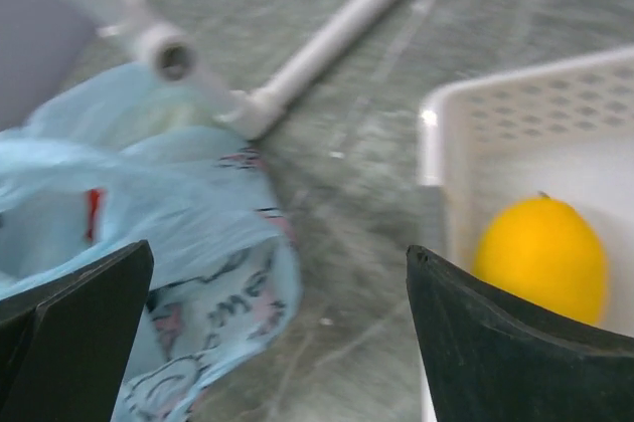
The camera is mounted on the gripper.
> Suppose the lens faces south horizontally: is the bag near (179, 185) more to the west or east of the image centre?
East
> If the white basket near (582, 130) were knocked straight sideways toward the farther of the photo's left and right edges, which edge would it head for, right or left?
Left
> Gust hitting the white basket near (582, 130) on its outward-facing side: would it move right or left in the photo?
Left
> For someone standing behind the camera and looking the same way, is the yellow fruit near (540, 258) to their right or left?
Right
